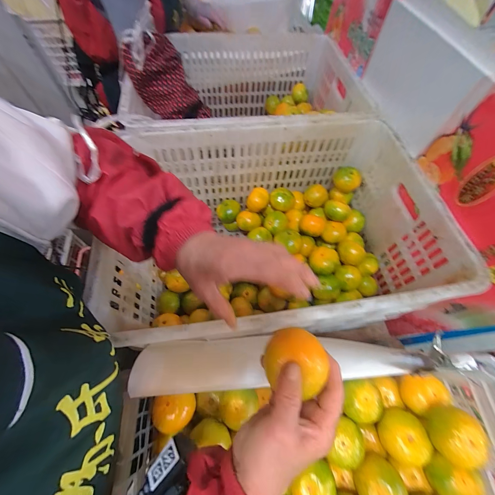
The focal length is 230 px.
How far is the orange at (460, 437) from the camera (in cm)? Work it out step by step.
Edges: (429, 409), (487, 463)
Physical size ≈ 10.9 cm
Size in pixels = √((487 - 429)² + (463 - 409)²) = 79 px
Distance = focal length · physical size / size in pixels = 230 · 10.9 / 79 = 31.7 cm
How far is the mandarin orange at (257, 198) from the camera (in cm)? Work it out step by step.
Edges: (257, 187), (257, 213)
Physical size ≈ 7.2 cm
Size in pixels = 213 - 187 = 26 px
Distance = focal length · physical size / size in pixels = 230 · 7.2 / 26 = 63.7 cm
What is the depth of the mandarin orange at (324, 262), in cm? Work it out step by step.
Edges: (308, 261), (340, 261)
Physical size ≈ 7.5 cm
Size in pixels = 340 - 308 = 32 px
Distance = focal length · physical size / size in pixels = 230 · 7.5 / 32 = 53.9 cm
